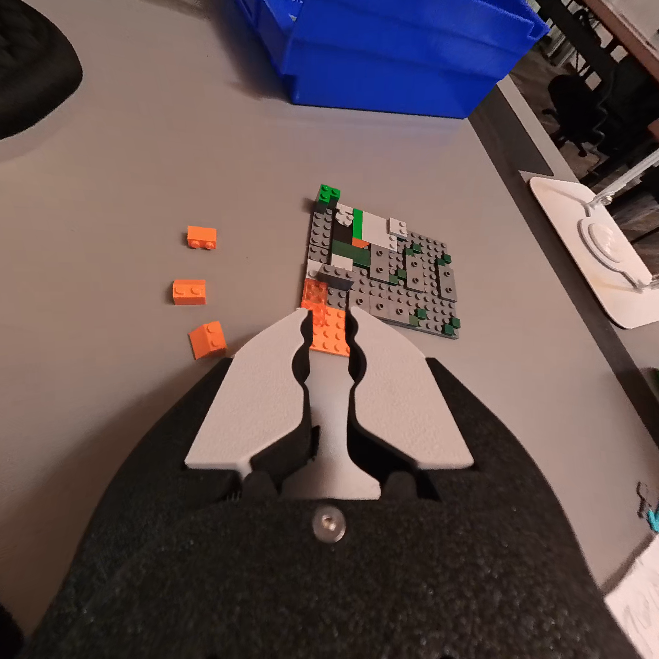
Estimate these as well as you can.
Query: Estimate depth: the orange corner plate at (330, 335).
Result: 18.0 centimetres.
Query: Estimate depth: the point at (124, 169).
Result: 17.9 centimetres.
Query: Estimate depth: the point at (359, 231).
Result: 22.2 centimetres.
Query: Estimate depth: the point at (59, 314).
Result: 13.8 centimetres.
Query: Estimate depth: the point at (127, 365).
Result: 14.0 centimetres.
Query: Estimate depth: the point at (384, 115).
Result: 31.4 centimetres.
